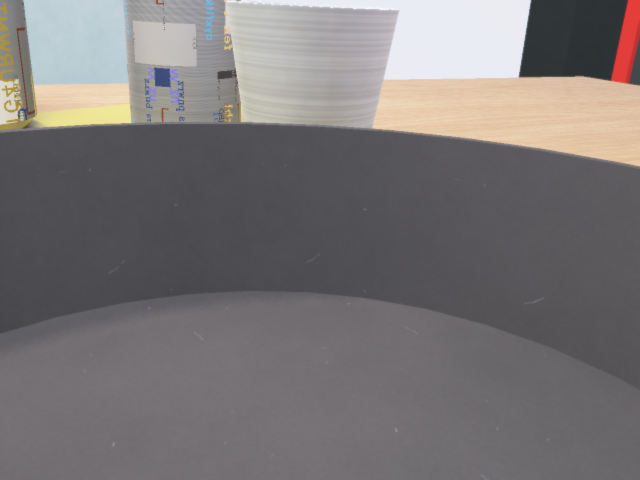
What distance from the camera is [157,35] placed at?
0.332 metres

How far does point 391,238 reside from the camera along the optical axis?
0.556ft

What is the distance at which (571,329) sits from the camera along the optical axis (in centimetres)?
14.6

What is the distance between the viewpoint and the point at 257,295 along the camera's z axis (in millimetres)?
167

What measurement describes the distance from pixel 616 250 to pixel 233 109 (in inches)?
10.38

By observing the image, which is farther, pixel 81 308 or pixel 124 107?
pixel 124 107

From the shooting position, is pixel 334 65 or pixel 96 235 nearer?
pixel 96 235

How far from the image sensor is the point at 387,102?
518 mm

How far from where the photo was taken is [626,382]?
13.6cm

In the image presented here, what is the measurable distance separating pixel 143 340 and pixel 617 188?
118mm

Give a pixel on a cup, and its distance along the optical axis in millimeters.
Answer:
(310, 61), 245 millimeters

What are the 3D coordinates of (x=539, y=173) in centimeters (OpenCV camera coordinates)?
(5.7, -1.7, 16.0)

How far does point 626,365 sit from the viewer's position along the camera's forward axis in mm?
137

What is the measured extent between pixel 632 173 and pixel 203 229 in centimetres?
10.9

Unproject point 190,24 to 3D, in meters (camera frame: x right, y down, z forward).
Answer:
(-0.069, -0.115, 0.331)

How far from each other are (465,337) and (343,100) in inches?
5.35

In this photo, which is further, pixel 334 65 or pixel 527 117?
pixel 527 117

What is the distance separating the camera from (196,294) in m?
0.166
